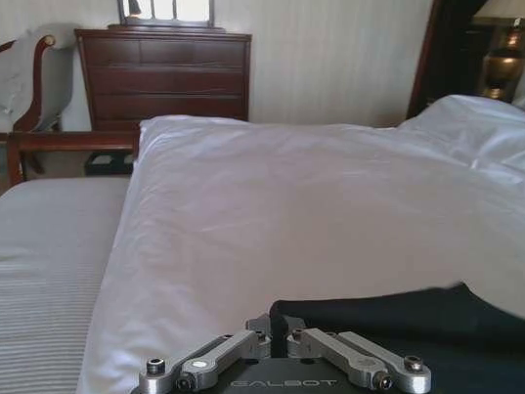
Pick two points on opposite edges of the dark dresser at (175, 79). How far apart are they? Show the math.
True size: about 112.0 cm
Edges: (85, 79), (248, 79)
Size in pixels = 248 - 85 = 163 px
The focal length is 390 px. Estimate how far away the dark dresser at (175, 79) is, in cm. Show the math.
Distance from the camera = focal length * true size / size in pixels = 390 * 112.0 / 163 = 268.0 cm
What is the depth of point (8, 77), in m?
2.553
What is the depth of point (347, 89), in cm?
336.2
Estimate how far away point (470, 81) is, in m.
2.987
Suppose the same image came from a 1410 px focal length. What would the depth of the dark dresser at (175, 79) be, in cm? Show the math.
Distance from the camera = focal length * true size / size in pixels = 1410 * 112.0 / 163 = 968.8 cm
